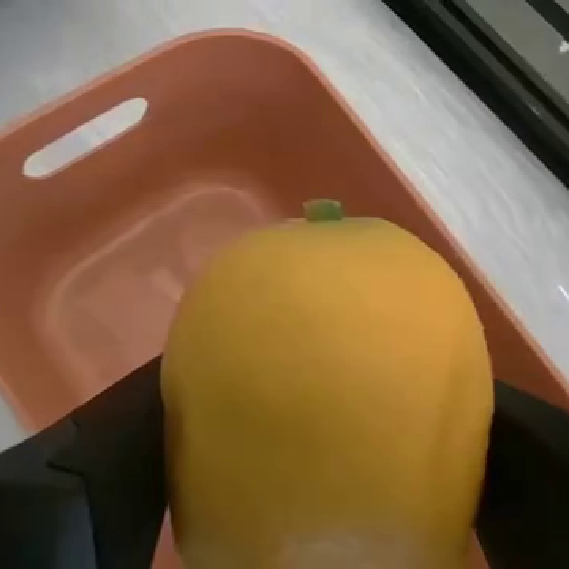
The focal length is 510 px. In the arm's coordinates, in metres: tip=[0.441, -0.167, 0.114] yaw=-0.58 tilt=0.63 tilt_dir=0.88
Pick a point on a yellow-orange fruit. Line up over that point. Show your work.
Yellow-orange fruit: at (324, 394)
Where the gripper would land: (322, 376)
Gap right in the image ≈ -0.007 m
Gap up in the image ≈ -0.006 m
Image right, in the arm's axes = (cos(yaw), sin(yaw)) = (cos(-0.58), sin(-0.58)) = (0.836, -0.548)
Image up, in the arm's axes = (-sin(yaw), cos(yaw)) = (0.548, 0.836)
Move = gap right × image right + gap up × image up = -0.007 × (0.836, -0.548) + (-0.006) × (0.548, 0.836) = (-0.009, -0.001) m
Target = tip + move = (0.441, -0.167) + (-0.009, -0.001) = (0.432, -0.168) m
Length of the move = √((-0.009)² + (-0.001)²) = 0.009 m
Lined up to begin with (within 0.02 m)? 0.009 < 0.02, so yes
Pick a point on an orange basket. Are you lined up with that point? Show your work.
Orange basket: at (2, 237)
Where the gripper would land: (322, 376)
Gap right in the image ≈ -0.100 m
Gap up in the image ≈ 0.053 m
Image right, in the arm's axes = (cos(yaw), sin(yaw)) = (cos(-0.58), sin(-0.58)) = (0.836, -0.548)
Image up, in the arm's axes = (-sin(yaw), cos(yaw)) = (0.548, 0.836)
Move = gap right × image right + gap up × image up = -0.100 × (0.836, -0.548) + 0.053 × (0.548, 0.836) = (-0.055, 0.099) m
Target = tip + move = (0.441, -0.167) + (-0.055, 0.099) = (0.386, -0.068) m
Length of the move = √((-0.055)² + 0.099²) = 0.113 m
Lined up (within 0.02 m)? 0.113 ≥ 0.02, so no
